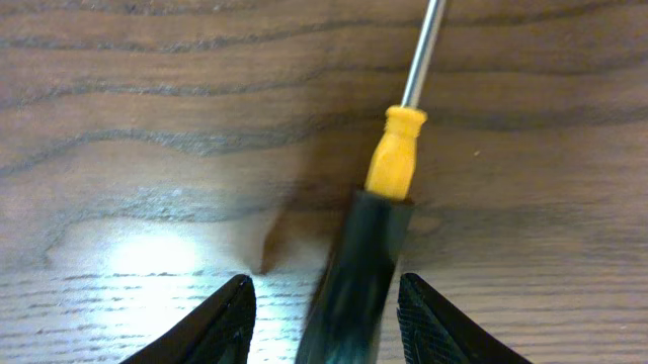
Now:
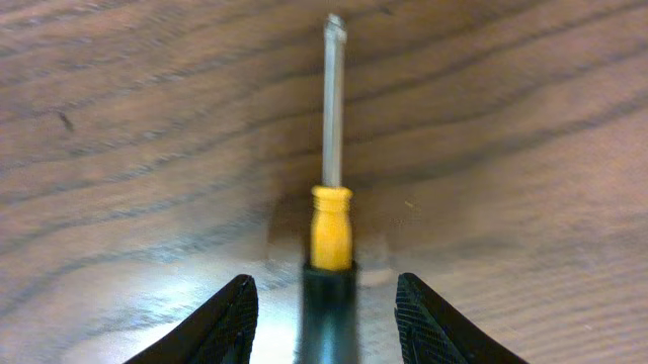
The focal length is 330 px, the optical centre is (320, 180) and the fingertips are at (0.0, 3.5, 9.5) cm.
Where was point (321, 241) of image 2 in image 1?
[383, 164]
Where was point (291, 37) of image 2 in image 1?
out of view
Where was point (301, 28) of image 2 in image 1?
out of view
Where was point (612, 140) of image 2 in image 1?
out of view
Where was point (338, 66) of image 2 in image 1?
out of view
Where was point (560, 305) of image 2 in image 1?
[599, 299]
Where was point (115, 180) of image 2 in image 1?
[165, 49]
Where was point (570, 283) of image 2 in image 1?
[618, 278]
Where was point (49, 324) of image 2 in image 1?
[61, 193]
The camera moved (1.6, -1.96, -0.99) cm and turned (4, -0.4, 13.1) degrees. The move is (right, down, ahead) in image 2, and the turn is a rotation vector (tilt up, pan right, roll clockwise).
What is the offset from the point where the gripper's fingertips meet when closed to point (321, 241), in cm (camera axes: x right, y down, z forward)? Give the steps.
Same point in image 1: (383, 164)
Lens distortion: small
Without the rotation = (383, 164) rotated by (-4, 0.4, -13.1) degrees = (383, 173)
Parallax in y = 173 - 241 = -68 px
Pixels from centre = 173 - 180 = -7 px
Depth = (focal length · move down - pixels from centre · move ahead) / parallax = (330 · (-1.96) - (-7) · (-0.99)) / (-68) = (-646.8 - 6.93) / (-68) = -653.73 / (-68) = 9.6 cm
Right of the camera = (x - centre x) · depth / focal length = (321 - 320) · 9.6 / 330 = 0.0 cm
Down from the camera = (y - centre y) · depth / focal length = (241 - 180) · 9.6 / 330 = 1.8 cm
From the fingertips = (right, down, depth) - fingertips = (0.0, 1.8, 9.6) - (0.0, 3.5, 9.5) = (0.0, -1.7, 0.1) cm
Between the fingers? maybe
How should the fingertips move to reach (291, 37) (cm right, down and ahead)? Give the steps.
Same point in image 1: out of view, so can't triangulate
Estimated depth ≈ 10.2 cm
Right of the camera = (x - centre x) · depth / focal length = (291 - 320) · 10.2 / 330 = -0.9 cm
Down from the camera = (y - centre y) · depth / focal length = (37 - 180) · 10.2 / 330 = -4.4 cm
From the fingertips = (right, down, depth) - fingertips = (-0.9, -4.4, 10.2) - (0.0, 3.5, 9.5) = (-0.9, -7.9, 0.7) cm
Between the fingers? no
